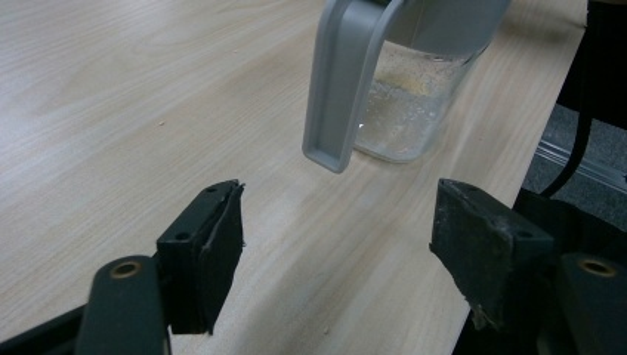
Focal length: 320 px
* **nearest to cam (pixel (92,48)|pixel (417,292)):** pixel (417,292)
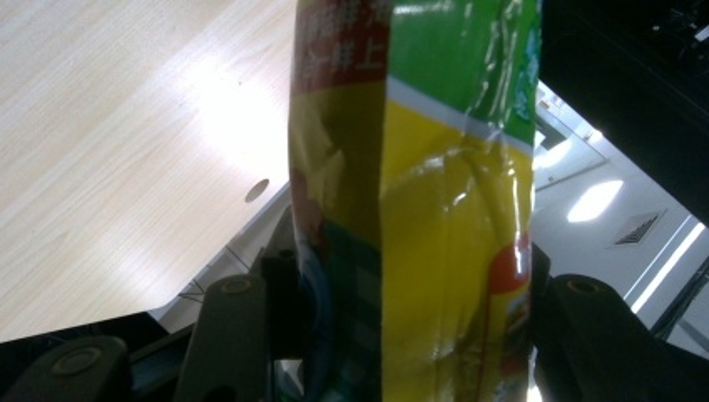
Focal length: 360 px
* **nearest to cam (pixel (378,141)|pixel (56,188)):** pixel (378,141)
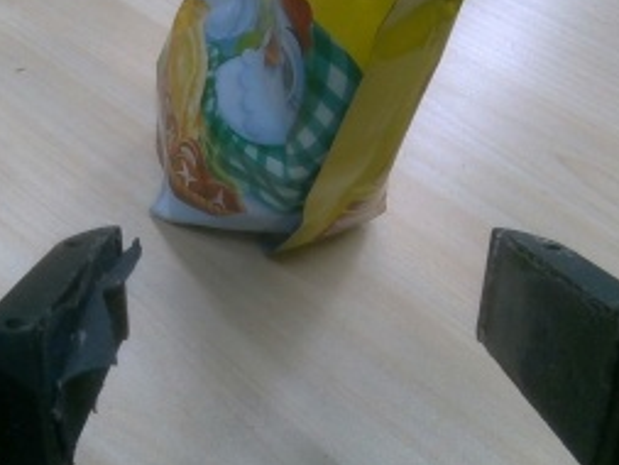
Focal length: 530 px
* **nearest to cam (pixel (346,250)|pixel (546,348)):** pixel (546,348)
